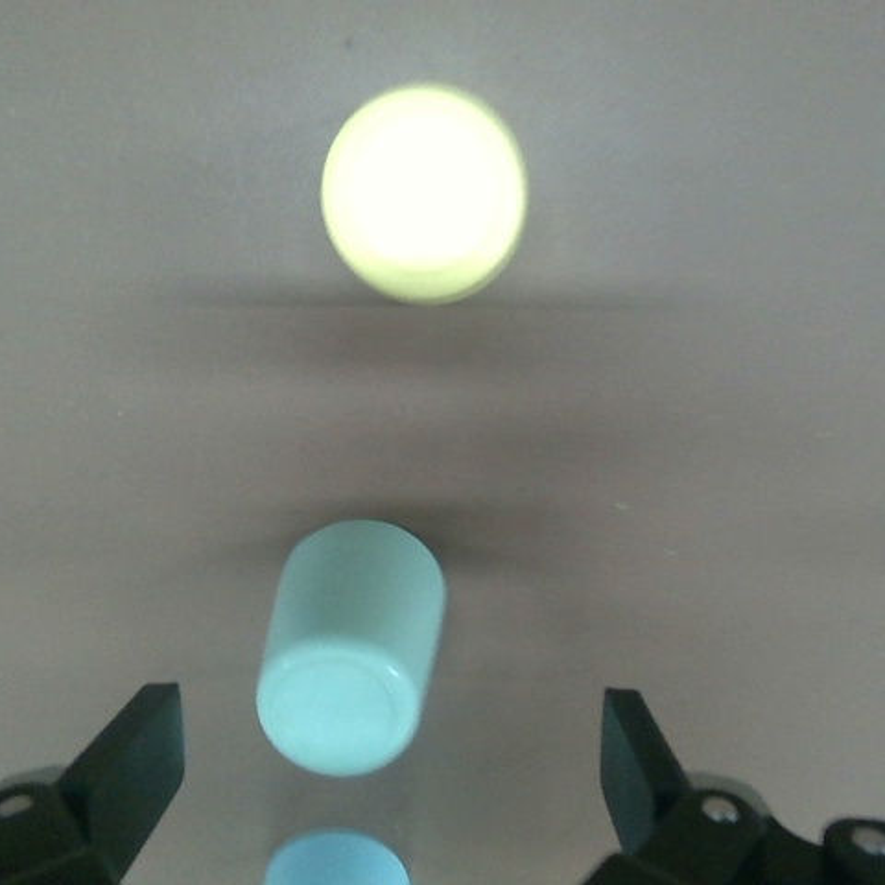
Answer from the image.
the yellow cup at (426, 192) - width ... 58 mm
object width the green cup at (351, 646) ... 62 mm
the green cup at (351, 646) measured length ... 103 mm
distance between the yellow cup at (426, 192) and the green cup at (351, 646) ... 147 mm
